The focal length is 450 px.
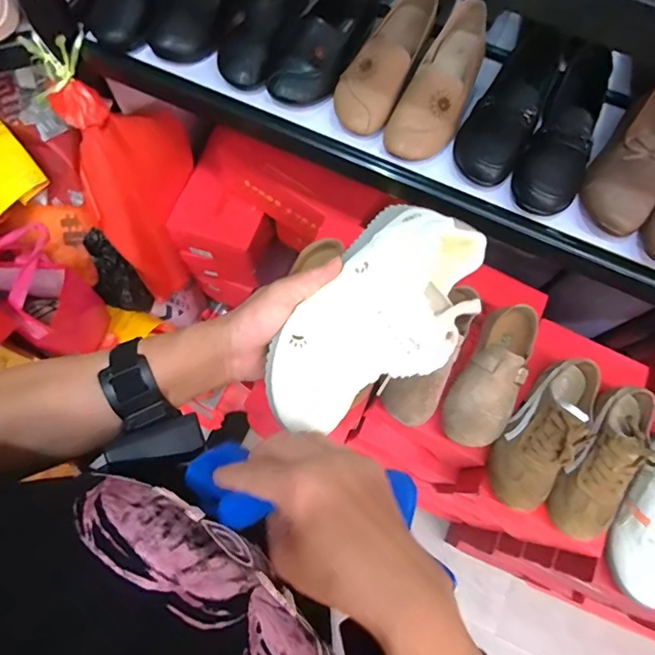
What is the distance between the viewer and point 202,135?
100.2 centimetres

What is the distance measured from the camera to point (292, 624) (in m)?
0.231

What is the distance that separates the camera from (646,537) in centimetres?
60.6

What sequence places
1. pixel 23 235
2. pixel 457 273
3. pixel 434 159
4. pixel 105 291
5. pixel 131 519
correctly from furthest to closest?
pixel 105 291 → pixel 23 235 → pixel 434 159 → pixel 457 273 → pixel 131 519

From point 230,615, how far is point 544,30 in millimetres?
705

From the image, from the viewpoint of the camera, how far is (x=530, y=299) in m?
0.749

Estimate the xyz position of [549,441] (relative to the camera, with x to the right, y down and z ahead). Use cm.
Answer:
(30.1, 15.4, 60.5)

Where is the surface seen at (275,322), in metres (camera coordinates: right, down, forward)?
(-0.042, -0.004, 0.356)

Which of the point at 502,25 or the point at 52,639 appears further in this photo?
the point at 502,25

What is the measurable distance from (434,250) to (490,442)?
36.2 centimetres

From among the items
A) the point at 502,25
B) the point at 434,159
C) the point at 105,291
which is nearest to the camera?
the point at 434,159

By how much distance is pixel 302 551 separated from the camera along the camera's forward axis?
236 mm

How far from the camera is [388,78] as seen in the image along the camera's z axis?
584 millimetres

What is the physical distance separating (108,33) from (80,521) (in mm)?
679

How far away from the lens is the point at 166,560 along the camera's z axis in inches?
8.22

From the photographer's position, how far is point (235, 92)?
62.6 centimetres

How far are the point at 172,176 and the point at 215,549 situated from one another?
2.688ft

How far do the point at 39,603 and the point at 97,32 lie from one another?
72.6 centimetres

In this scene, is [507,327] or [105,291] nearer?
[507,327]

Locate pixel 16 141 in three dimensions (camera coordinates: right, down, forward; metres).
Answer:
(-0.568, -0.340, 0.817)

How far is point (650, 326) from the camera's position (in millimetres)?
647

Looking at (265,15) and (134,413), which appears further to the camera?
(265,15)

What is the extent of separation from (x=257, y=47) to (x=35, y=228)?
535 mm
